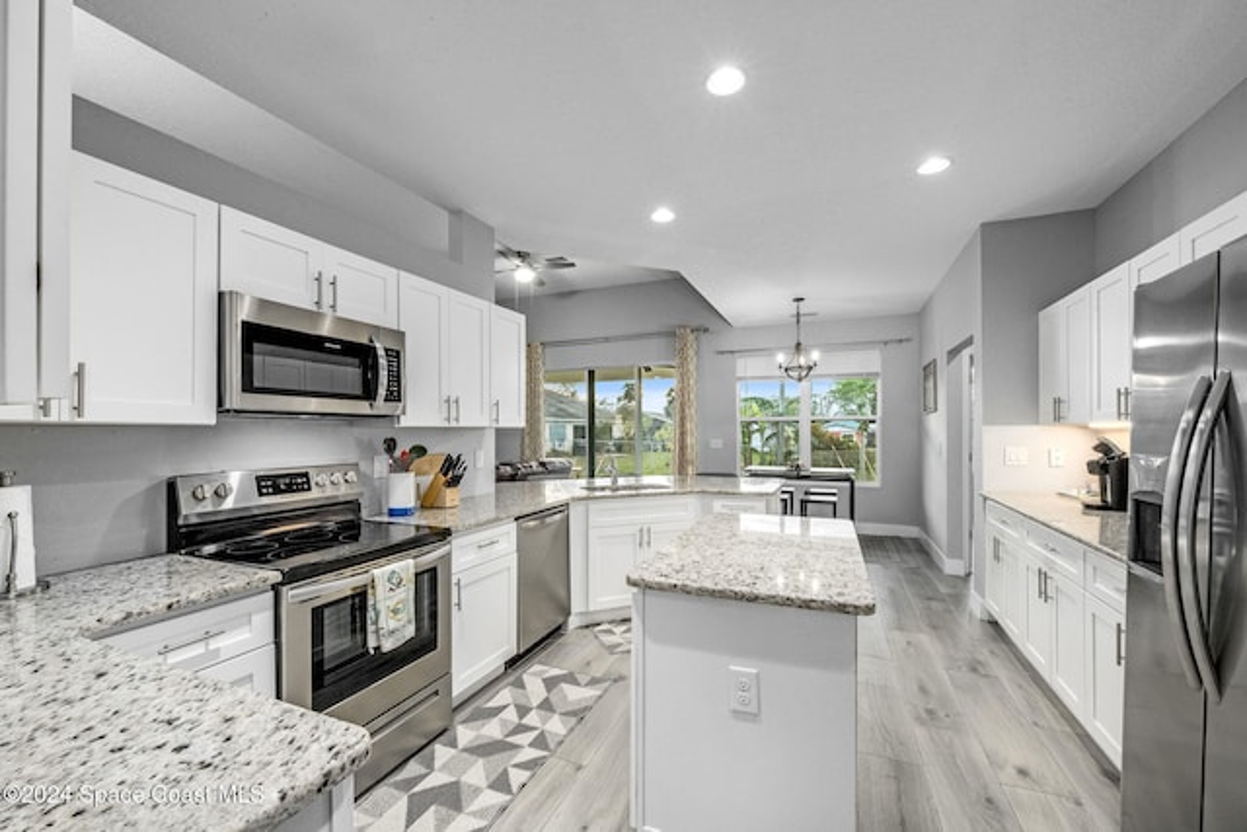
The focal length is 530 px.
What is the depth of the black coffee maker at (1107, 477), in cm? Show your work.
Edge pixels: (1106, 438), (1106, 509)
True size ≈ 36.2 cm
Size in the image = 509 - 438 = 71 px
Distance from the camera = focal length * true size / size in the image = 530 * 36.2 / 71 = 270.2 cm
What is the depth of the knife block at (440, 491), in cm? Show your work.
Edge pixels: (421, 497), (460, 497)
True size ≈ 22.0 cm
Size in the image = 460 - 421 = 39 px
Distance from the camera = focal length * true size / size in the image = 530 * 22.0 / 39 = 299.0 cm
